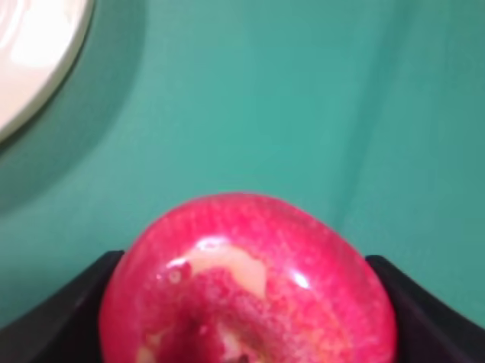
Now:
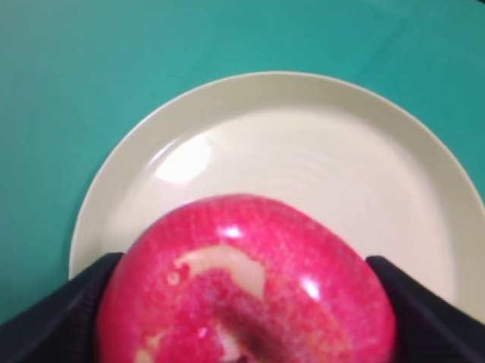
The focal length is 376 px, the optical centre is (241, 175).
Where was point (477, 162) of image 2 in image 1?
out of view
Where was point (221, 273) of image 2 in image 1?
moved
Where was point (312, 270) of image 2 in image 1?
moved
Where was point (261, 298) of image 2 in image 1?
moved
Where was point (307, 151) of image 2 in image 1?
out of view
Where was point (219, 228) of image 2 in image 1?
moved
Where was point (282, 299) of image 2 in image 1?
moved
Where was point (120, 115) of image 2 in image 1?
out of view
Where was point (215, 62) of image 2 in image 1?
out of view
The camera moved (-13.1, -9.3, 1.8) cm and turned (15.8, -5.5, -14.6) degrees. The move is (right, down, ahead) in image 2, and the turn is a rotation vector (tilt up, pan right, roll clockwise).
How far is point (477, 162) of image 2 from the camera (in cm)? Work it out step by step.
In image 1: out of view, so can't triangulate
Depth ≈ 20.7 cm
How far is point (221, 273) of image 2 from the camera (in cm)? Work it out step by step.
In image 1: it moved, so can't triangulate
Depth ≈ 8.2 cm
